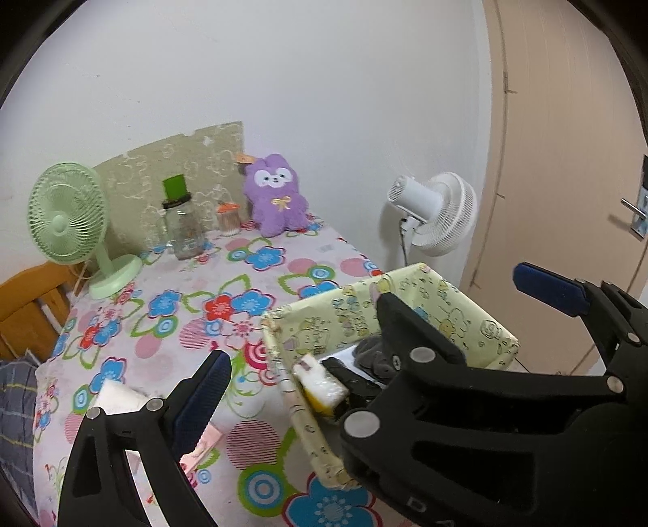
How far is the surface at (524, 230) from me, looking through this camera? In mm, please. 821 millimetres
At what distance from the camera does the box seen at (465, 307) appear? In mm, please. 226 millimetres
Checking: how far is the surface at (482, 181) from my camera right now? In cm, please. 96.7 centimetres
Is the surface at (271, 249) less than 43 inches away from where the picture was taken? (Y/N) Y
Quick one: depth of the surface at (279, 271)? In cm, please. 45.4 centimetres
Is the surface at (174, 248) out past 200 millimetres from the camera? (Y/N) Y
